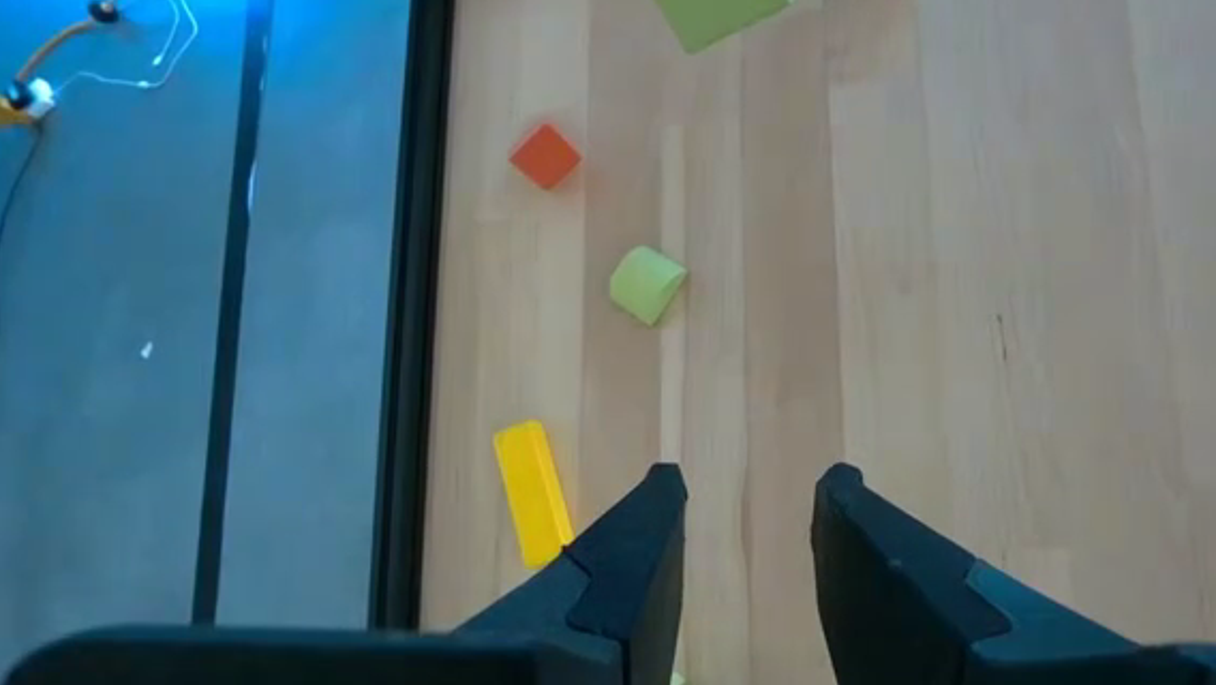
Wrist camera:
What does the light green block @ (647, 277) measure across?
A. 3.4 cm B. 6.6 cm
A.
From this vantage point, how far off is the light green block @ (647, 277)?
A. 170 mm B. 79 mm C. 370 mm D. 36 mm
C.
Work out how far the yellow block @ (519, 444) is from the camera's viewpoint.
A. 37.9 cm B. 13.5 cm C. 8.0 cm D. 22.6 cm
A.
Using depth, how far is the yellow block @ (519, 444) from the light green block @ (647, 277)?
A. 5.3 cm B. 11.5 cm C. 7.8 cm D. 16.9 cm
B.
